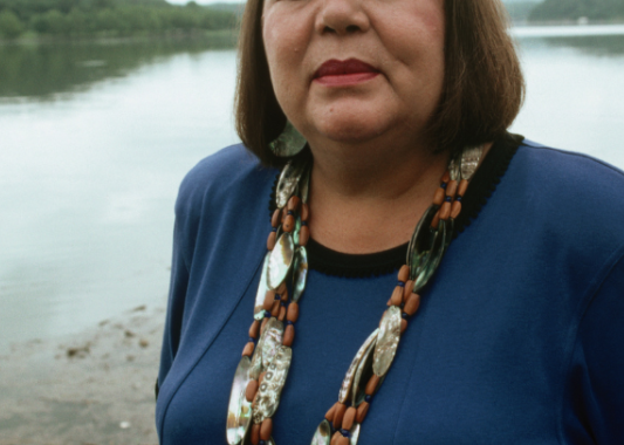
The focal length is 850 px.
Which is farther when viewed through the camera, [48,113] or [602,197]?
[48,113]

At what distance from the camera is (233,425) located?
1722 millimetres

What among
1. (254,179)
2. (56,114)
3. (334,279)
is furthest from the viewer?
(56,114)

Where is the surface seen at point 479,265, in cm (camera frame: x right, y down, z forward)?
(31, 8, 159)

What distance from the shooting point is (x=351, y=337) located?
166 cm

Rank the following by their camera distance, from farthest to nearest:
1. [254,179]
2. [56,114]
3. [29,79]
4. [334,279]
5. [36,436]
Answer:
1. [29,79]
2. [56,114]
3. [36,436]
4. [254,179]
5. [334,279]

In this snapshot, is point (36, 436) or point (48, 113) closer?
point (36, 436)

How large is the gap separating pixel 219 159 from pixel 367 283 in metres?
0.71

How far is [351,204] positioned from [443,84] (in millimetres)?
331

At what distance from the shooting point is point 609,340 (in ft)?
4.83

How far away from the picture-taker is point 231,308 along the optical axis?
1.91 meters

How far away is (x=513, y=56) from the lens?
6.05ft

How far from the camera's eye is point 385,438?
1502 mm

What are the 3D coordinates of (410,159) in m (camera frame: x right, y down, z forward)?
(0.21, -0.13, 1.81)

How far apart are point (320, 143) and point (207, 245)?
0.45 metres

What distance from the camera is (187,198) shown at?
7.29 ft

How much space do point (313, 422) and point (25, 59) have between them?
65707 millimetres

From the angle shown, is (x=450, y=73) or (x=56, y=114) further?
(x=56, y=114)

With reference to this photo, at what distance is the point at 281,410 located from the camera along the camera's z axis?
5.55 ft

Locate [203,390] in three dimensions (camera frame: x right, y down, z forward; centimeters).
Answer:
(-23, 35, 183)

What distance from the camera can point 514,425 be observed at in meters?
1.46

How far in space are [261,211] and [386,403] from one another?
0.66 m

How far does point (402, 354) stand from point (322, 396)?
0.18 m
